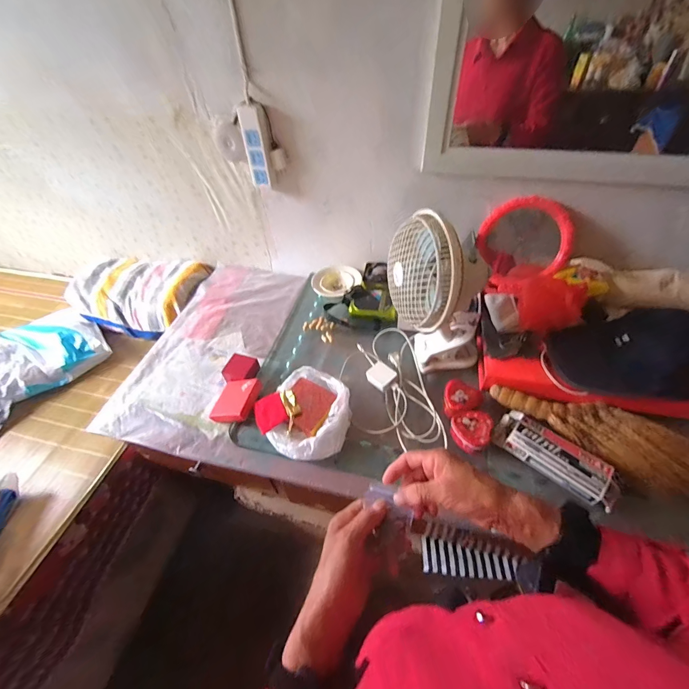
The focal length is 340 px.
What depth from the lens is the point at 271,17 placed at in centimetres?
63.7

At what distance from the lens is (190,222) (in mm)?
1038

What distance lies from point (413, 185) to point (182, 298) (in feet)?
2.33

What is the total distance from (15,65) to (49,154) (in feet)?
0.72

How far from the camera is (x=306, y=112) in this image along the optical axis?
0.75 metres

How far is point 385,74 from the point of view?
0.66 m

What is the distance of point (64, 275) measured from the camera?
1399mm

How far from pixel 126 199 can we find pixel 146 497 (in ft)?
2.88

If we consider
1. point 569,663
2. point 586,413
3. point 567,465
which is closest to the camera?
point 569,663

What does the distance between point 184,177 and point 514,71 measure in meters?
1.11

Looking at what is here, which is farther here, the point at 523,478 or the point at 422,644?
the point at 523,478

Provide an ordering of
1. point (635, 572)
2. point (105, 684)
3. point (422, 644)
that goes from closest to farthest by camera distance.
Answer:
point (422, 644) < point (635, 572) < point (105, 684)

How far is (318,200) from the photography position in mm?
881

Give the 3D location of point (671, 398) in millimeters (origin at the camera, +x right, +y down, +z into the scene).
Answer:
(588, 96, 618)

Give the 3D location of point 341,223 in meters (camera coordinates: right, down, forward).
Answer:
(-0.009, -0.322, 0.914)

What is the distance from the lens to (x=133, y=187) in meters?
1.01

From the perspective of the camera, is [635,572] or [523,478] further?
[523,478]

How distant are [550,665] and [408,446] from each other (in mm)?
457

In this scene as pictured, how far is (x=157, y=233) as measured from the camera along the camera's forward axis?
110.5cm

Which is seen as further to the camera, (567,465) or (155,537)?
(155,537)

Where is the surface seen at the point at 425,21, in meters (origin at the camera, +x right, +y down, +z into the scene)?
(0.136, -0.544, 0.580)

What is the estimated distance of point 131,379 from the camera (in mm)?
827

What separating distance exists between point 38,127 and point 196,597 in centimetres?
156.4
